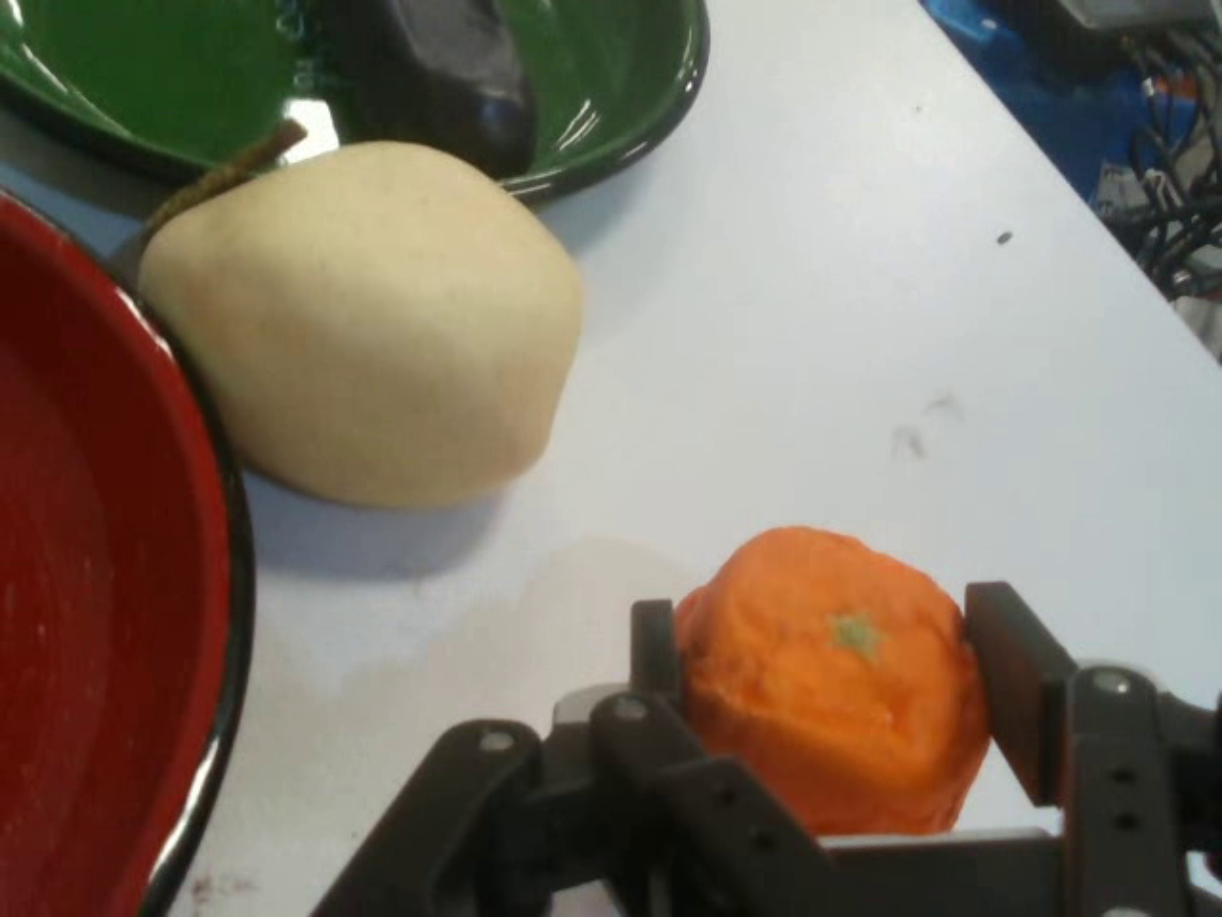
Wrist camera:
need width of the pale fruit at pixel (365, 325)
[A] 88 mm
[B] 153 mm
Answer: [A] 88 mm
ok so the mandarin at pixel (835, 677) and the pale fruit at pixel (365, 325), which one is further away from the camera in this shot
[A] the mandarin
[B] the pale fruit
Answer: [B] the pale fruit
